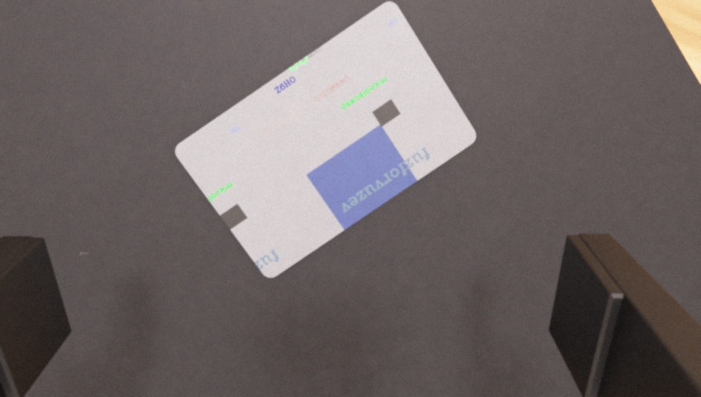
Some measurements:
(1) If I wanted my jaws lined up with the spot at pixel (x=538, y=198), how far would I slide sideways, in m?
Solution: 0.074 to the right
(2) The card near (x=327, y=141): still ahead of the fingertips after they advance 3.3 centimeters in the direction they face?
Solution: yes
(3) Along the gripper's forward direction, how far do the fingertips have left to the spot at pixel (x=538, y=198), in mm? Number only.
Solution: 76
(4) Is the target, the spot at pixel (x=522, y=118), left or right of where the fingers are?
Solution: right
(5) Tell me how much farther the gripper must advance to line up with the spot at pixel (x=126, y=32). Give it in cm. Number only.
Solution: 8.1
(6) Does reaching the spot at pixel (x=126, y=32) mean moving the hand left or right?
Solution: left
